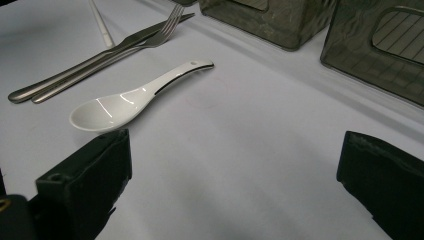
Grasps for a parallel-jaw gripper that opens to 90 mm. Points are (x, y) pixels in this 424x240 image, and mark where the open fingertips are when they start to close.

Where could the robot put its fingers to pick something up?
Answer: [[139, 81], [168, 113]]

